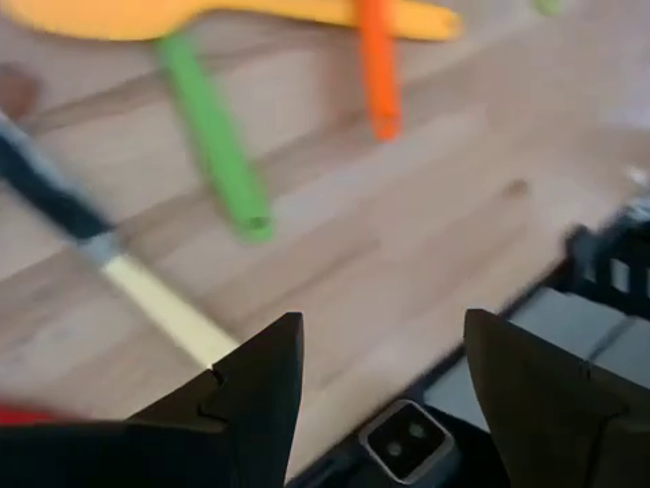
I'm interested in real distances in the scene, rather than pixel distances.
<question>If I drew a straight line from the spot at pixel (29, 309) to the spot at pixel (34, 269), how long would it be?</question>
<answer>16 millimetres</answer>
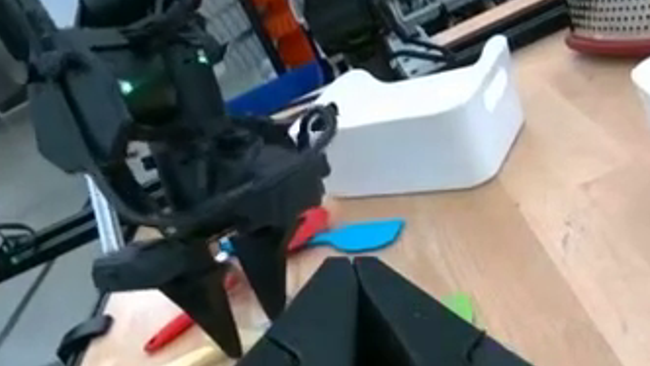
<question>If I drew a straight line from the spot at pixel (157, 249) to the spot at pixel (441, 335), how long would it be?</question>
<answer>315 millimetres</answer>
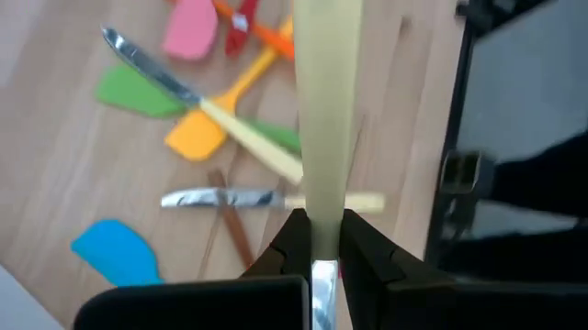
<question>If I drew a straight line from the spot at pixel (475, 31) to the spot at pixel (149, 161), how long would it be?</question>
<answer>417 millimetres</answer>
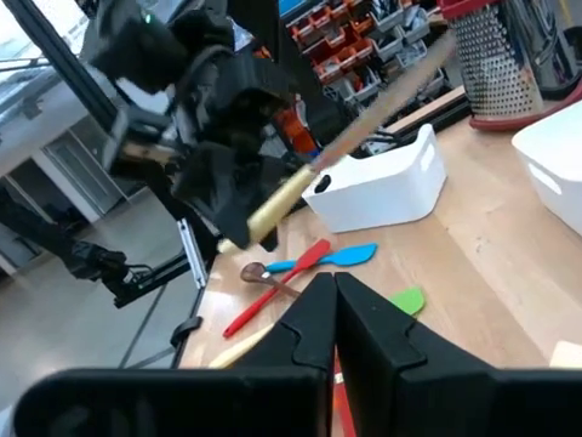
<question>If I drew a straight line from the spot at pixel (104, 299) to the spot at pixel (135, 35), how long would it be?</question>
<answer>4374 millimetres</answer>
